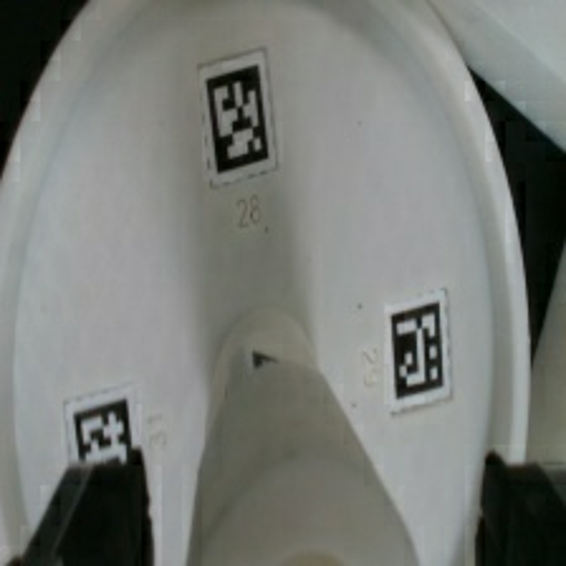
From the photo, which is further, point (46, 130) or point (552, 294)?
point (552, 294)

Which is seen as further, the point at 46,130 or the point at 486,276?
the point at 486,276

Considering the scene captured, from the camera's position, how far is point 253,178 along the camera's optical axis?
0.506 ft

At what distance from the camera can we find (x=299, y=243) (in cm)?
15.7

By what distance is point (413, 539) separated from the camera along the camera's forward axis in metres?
0.167

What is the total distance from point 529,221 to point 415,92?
0.194 feet

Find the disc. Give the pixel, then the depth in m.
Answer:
(152,279), 0.153 m

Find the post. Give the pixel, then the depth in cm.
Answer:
[274, 468], 7.0 cm

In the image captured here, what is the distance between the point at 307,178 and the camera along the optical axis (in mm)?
156

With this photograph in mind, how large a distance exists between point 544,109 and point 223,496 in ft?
0.524

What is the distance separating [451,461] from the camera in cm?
16.8

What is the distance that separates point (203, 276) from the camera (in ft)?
0.507

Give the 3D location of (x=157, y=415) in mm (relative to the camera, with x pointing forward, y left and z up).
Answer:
(155, 50, -30)

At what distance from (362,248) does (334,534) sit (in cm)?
10.2

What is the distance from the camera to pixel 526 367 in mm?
157

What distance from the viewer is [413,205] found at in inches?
6.31

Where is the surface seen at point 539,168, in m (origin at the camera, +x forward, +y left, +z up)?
(0.167, -0.105, 0.026)

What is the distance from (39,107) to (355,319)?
0.398 ft
